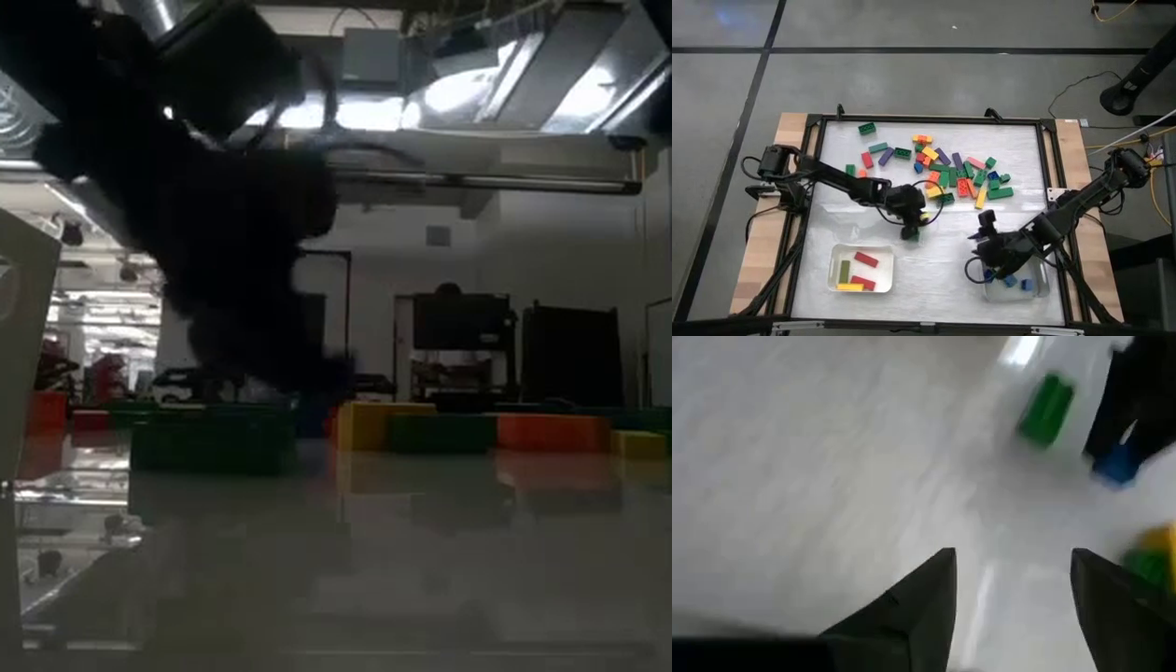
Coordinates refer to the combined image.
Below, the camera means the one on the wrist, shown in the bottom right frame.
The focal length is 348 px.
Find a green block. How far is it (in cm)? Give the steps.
Pixel: (1046, 408)
Endpoints: (1033, 402), (1065, 418)
Size in pixels = sqrt((1065 - 1033)^2 + (418 - 402)^2) = 36 px
Physical size ≈ 3.0 cm
Depth = focal length * physical size / size in pixels = 348 * 3.0 / 36 = 29.0 cm
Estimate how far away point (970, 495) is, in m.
0.266
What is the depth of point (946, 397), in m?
0.282
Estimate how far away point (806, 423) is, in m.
0.235
